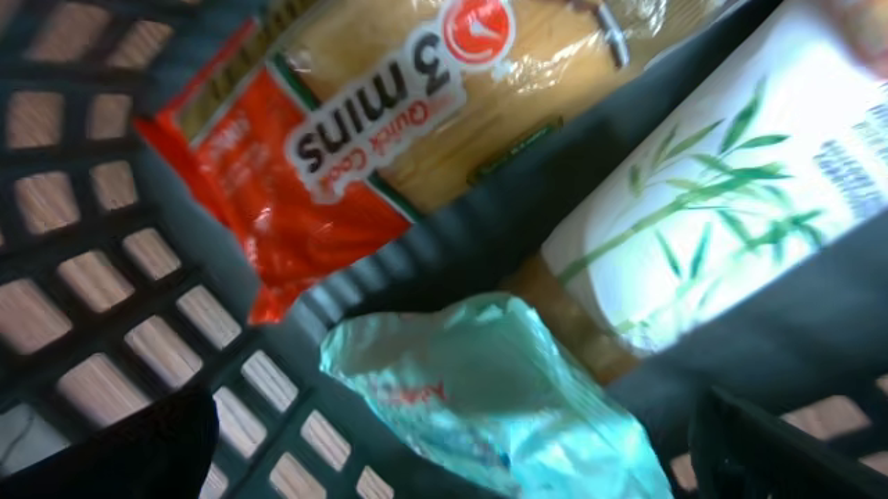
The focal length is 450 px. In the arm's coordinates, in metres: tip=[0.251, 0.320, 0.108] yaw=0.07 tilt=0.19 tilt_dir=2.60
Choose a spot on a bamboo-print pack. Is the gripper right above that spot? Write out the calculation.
Bamboo-print pack: pixel (708, 208)
Where the gripper would land: (480, 261)
Error right in the image ≈ 0.065 m
Error up in the image ≈ 0.035 m
Image right, in the arm's axes = (cos(yaw), sin(yaw)) = (cos(0.07), sin(0.07)) = (0.998, 0.070)
Image up, in the arm's axes = (-sin(yaw), cos(yaw)) = (-0.070, 0.998)
Move = error right * image right + error up * image up = 0.065 * (0.998, 0.070) + 0.035 * (-0.070, 0.998) = (0.062, 0.039) m
Target = tip + move = (0.251, 0.320) + (0.062, 0.039) = (0.313, 0.359) m
Distance to move = sqrt(0.062^2 + 0.039^2) = 0.073 m
Lined up (within 0.02 m)? 0.073 >= 0.02, so no
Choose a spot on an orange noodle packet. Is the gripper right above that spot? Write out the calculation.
Orange noodle packet: pixel (347, 125)
Where the gripper would land: (480, 261)
Error right in the image ≈ -0.036 m
Error up in the image ≈ 0.054 m
Image right, in the arm's axes = (cos(yaw), sin(yaw)) = (cos(0.07), sin(0.07)) = (0.998, 0.070)
Image up, in the arm's axes = (-sin(yaw), cos(yaw)) = (-0.070, 0.998)
Move = error right * image right + error up * image up = -0.036 * (0.998, 0.070) + 0.054 * (-0.070, 0.998) = (-0.040, 0.051) m
Target = tip + move = (0.251, 0.320) + (-0.040, 0.051) = (0.211, 0.371) m
Distance to move = sqrt((-0.040)^2 + 0.051^2) = 0.065 m
Lined up (within 0.02 m)? 0.065 >= 0.02, so no
